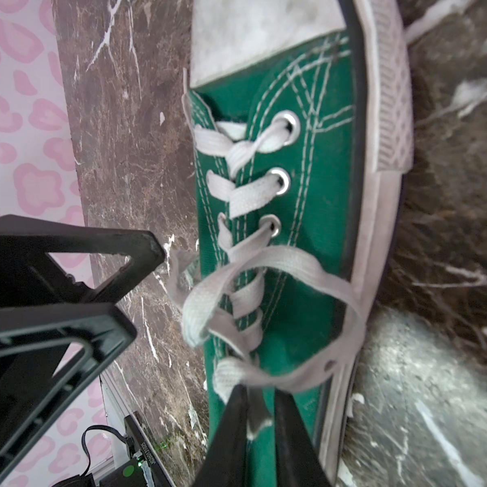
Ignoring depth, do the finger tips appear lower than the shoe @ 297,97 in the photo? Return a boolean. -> true
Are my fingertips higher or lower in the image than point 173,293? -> lower
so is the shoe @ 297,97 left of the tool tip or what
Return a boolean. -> false
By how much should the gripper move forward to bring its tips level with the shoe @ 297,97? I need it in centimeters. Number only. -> 3.2
